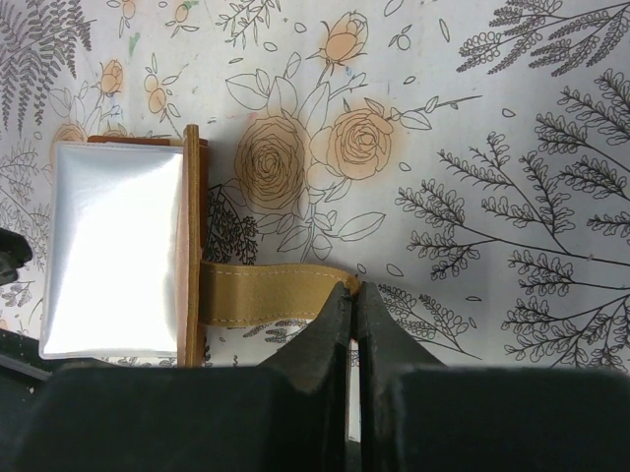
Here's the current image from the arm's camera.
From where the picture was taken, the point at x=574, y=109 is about 117mm away.
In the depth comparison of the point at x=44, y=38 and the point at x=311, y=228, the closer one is the point at x=311, y=228.
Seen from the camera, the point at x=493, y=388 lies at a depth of 31mm.
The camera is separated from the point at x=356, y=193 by 158mm.
